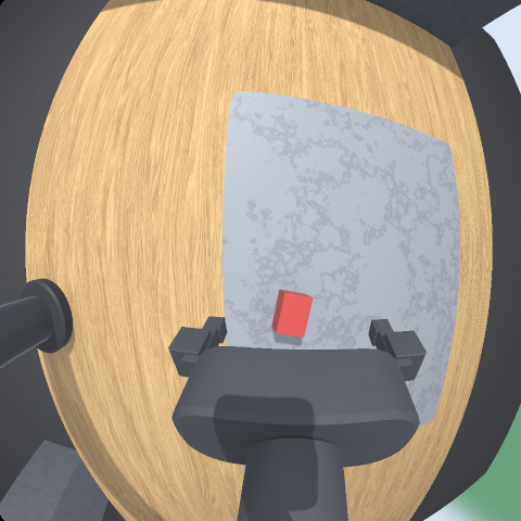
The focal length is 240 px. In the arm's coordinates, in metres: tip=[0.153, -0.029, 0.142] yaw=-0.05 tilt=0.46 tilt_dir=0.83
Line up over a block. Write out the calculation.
Block: at (291, 313)
Spot straight below the gripper: (273, 302)
Gap right in the picture ~ 0.014 m
Gap up in the picture ~ -0.006 m
Picture right, in the arm's axes = (cos(yaw), sin(yaw)) = (cos(-0.05), sin(-0.05)) = (0.999, -0.050)
Picture up, in the arm's axes = (-sin(yaw), cos(yaw)) = (0.050, 0.999)
Move = gap right * picture right + gap up * picture up = 0.014 * (0.999, -0.050) + (-0.006) * (0.050, 0.999) = (0.014, -0.007) m
Goal = tip + move = (0.153, -0.029) + (0.014, -0.007) = (0.167, -0.036) m
Length of the move = sqrt(0.014**2 + (-0.007)**2) = 0.016 m
Lined up already (within 0.02 m)? 0.016 < 0.02, so yes
